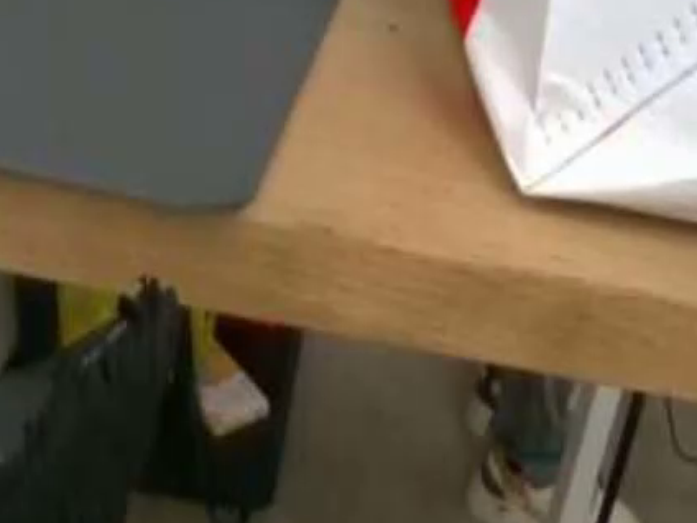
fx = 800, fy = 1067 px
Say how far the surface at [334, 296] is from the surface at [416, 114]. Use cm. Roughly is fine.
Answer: Close to 8 cm.
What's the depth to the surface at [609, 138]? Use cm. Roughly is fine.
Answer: It's about 21 cm away.
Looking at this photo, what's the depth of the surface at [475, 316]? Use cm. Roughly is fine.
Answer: I'd estimate 20 cm.
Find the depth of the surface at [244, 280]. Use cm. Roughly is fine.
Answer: That's 20 cm.
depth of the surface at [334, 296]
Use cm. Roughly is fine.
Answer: Its depth is about 20 cm.
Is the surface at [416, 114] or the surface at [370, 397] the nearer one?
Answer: The surface at [416, 114] is closer.
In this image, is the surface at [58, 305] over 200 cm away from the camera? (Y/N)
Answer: N.
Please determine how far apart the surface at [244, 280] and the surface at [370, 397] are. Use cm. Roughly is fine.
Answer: I get 125 cm.
